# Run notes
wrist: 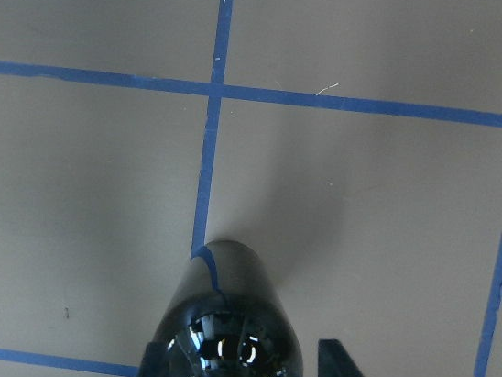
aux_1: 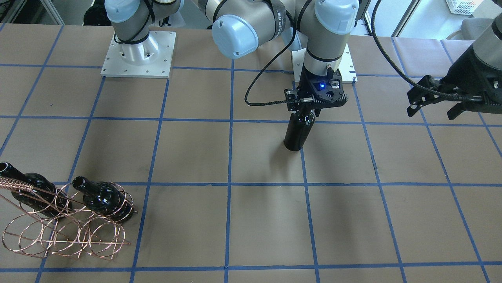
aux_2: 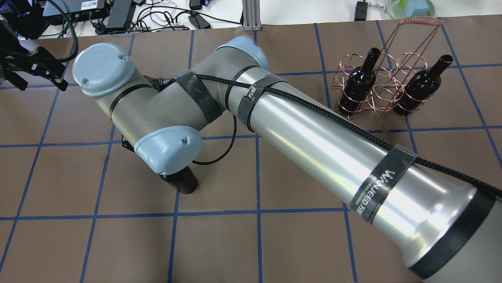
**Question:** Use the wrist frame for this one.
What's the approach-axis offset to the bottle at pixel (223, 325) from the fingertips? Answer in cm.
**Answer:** 3.0 cm

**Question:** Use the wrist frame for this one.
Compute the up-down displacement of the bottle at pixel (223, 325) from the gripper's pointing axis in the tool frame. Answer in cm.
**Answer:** up: 0.3 cm

